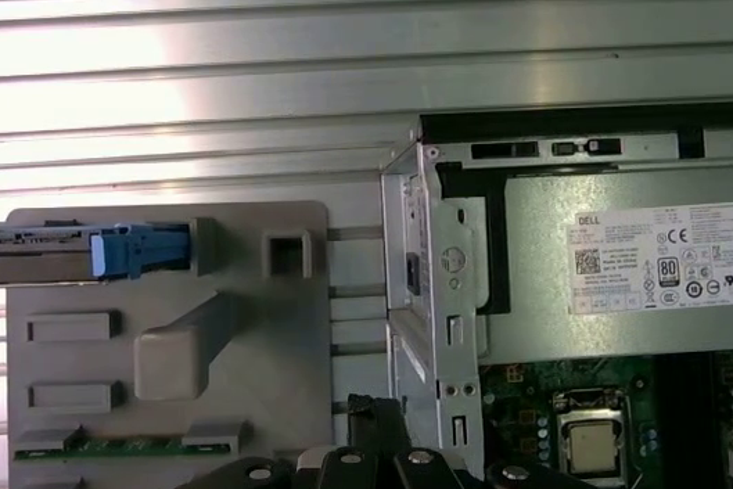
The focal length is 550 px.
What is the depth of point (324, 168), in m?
0.383
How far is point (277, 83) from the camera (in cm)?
38.5
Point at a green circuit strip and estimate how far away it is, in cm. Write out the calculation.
Position in the image: (137, 446)
Edges: (22, 450), (227, 444)
Span in pixels = sqrt((227 - 22)^2 + (450 - 444)^2) = 205 px
Real span: about 12.9 cm
Distance from the camera = focal length * real span / span in pixels = 550 * 12.9 / 205 = 34.6 cm
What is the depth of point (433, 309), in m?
0.208
